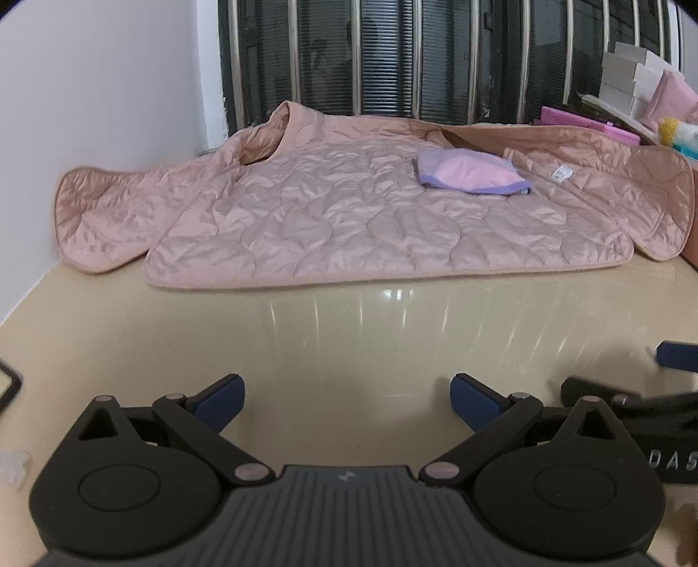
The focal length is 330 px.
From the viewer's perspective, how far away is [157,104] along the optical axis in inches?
19.16

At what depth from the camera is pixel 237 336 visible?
19.4 centimetres

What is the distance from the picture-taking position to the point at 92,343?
187 mm

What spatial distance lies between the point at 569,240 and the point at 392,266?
20.1 centimetres

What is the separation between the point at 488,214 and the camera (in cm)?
31.8

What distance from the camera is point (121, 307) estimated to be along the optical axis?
220mm

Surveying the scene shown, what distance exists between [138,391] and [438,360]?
175 mm

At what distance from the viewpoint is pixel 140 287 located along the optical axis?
0.241 meters

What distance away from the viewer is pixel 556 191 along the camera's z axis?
367mm

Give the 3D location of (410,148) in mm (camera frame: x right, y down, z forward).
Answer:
(115, -276, 556)

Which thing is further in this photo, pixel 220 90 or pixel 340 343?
pixel 220 90

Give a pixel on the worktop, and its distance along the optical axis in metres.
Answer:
(349, 332), 0.196 metres

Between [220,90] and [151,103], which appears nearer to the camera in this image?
[151,103]

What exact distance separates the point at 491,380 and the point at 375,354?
0.219 feet

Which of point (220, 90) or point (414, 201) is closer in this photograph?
point (414, 201)

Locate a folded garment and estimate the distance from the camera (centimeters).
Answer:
[469, 175], 37.7 centimeters

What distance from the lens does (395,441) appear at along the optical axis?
0.453 ft

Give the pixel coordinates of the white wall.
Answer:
(100, 109)

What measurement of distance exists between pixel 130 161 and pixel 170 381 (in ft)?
1.589

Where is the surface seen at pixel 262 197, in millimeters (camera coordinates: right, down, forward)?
(-97, -113, 351)

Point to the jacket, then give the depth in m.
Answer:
[349, 218], 0.305 m
